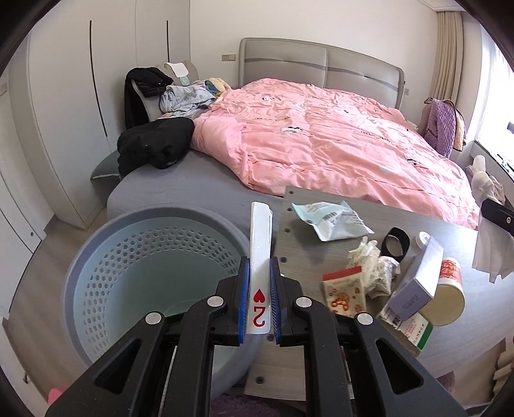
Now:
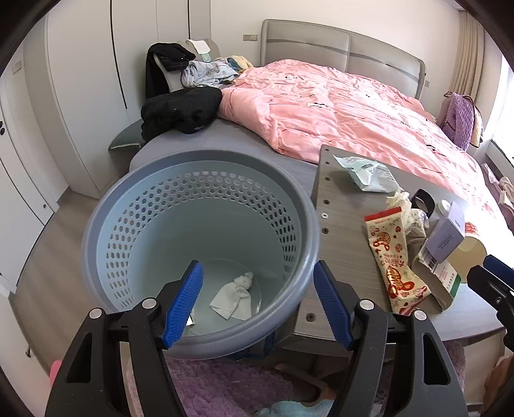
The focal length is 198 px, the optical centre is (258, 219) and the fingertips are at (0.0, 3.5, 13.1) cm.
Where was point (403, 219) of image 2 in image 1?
[363, 279]
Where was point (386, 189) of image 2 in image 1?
[353, 234]
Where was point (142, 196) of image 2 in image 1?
[110, 253]
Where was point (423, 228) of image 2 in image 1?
[388, 283]
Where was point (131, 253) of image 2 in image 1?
[107, 305]
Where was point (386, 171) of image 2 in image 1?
[353, 216]
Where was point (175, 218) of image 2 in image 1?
[144, 268]
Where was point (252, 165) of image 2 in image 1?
[209, 224]
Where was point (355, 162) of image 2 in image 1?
[316, 211]
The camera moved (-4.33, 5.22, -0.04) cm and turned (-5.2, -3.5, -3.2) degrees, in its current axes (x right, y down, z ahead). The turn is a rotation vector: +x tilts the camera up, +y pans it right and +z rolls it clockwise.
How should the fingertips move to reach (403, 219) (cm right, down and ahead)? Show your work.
Match in image 1: (363, 279)
Lens distortion: too large to triangulate
Estimated depth ≈ 18.3 cm
Right of the camera ≈ 16.6 cm
Down from the camera ≈ 0.1 cm
Offset = (right, down, depth) - fingertips = (16.6, 0.1, 18.3) - (0.0, 3.5, 13.1) = (16.6, -3.4, 5.2) cm
Between the fingers? no
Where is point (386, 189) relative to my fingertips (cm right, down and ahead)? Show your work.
Match in image 1: (353, 234)
Lens distortion: too large to triangulate
Estimated depth ≈ 25.2 cm
Right of the camera ≈ 19.5 cm
Down from the camera ≈ -4.5 cm
Offset = (right, down, depth) - fingertips = (19.5, -4.5, 25.2) - (0.0, 3.5, 13.1) = (19.5, -8.0, 12.1) cm
Between the fingers? no
